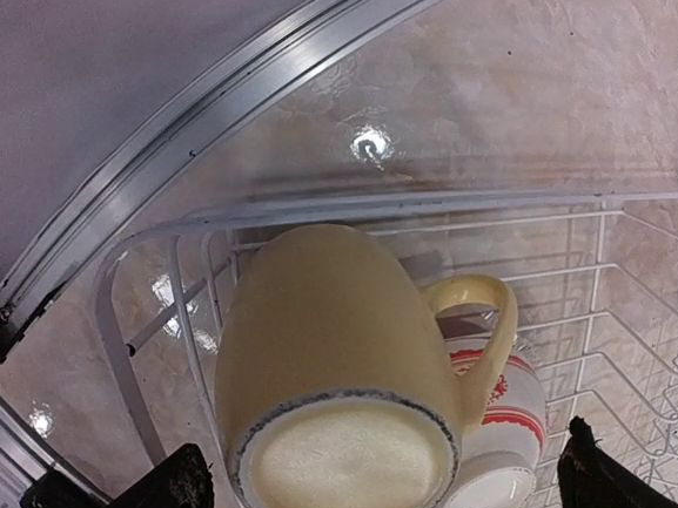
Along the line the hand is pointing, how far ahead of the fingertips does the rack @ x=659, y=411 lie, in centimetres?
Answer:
Something like 15.6 centimetres.
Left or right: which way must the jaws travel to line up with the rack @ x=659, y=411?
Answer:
Right.
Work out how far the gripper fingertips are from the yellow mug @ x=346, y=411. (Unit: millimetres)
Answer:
Around 24 millimetres to the yellow mug @ x=346, y=411.
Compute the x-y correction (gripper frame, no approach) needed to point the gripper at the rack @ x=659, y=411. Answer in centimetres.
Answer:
Move 26.7 centimetres to the right and 17.7 centimetres down.
